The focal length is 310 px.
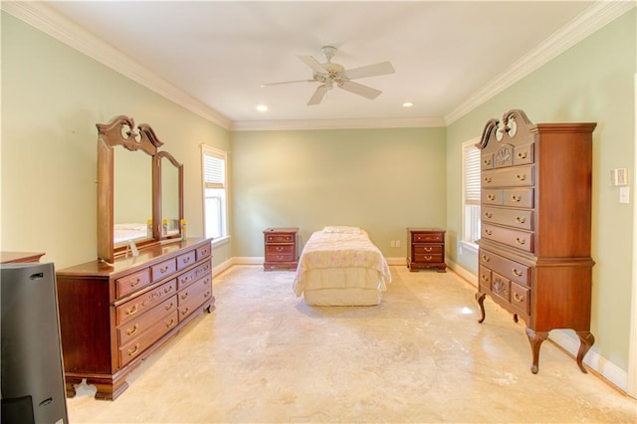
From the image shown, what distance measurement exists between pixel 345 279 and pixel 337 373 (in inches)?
55.4

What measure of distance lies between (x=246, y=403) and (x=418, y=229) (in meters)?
4.06

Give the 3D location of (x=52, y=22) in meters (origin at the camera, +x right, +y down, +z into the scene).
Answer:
(-1.91, -1.36, 2.19)

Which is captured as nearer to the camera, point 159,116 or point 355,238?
point 159,116

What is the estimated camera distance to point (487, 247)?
287 cm

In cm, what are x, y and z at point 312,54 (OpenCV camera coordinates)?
(-6, -148, 286)

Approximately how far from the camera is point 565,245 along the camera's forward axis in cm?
223

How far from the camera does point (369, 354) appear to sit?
254 centimetres

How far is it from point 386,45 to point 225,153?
3576 mm

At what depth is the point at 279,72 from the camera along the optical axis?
325cm

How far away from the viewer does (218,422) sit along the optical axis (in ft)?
5.94

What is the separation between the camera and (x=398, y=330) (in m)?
2.98

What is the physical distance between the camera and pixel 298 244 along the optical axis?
18.7 feet

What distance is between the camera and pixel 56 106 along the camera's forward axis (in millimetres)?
2260

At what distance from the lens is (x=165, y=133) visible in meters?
3.65

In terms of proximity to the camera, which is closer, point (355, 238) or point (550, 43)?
point (550, 43)

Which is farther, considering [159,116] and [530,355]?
[159,116]

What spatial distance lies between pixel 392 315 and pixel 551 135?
2.22m

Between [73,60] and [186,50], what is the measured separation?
0.86m

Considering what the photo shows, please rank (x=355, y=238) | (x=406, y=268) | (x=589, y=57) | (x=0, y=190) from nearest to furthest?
(x=0, y=190) → (x=589, y=57) → (x=355, y=238) → (x=406, y=268)

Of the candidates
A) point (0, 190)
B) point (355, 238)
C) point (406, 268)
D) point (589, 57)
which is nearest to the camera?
point (0, 190)

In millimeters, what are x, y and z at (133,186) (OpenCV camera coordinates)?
(-1733, -238, 2869)

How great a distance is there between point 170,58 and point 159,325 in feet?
8.02
